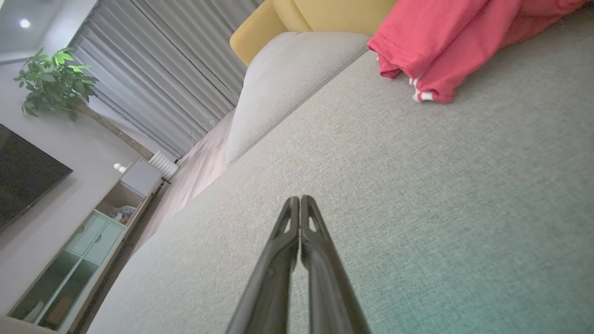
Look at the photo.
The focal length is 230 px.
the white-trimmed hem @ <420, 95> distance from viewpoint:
19.4 centimetres
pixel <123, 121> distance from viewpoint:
341.9 centimetres
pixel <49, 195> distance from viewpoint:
205.0 centimetres
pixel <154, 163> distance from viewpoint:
312.4 centimetres
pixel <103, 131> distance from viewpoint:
298.2 centimetres
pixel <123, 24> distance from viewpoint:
288.1 centimetres
